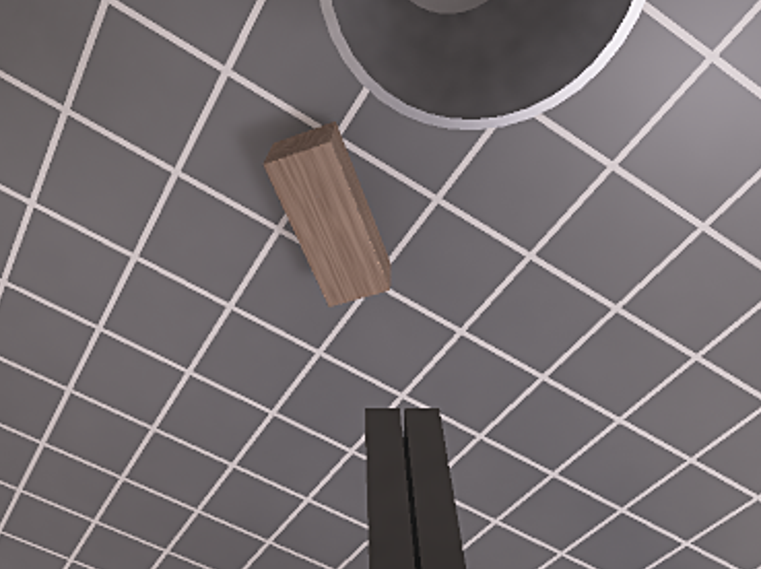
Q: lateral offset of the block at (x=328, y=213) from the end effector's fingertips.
Left 2.0 cm.
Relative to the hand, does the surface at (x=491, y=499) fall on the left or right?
Right.
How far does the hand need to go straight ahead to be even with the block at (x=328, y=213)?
15.0 cm.
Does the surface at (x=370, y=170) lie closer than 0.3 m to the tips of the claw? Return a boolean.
True
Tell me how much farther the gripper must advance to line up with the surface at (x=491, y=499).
16.6 cm.
